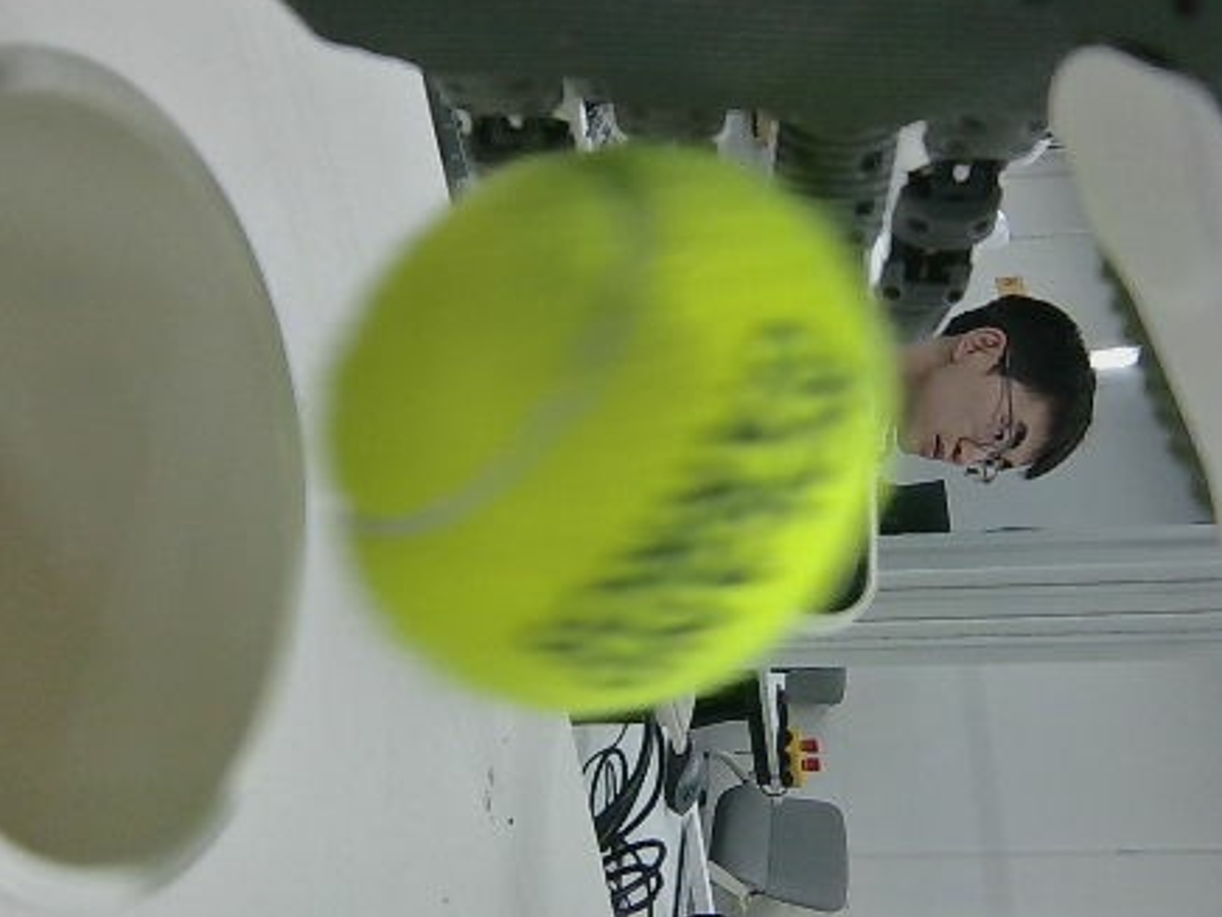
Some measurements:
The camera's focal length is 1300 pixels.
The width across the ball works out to 0.054 m.
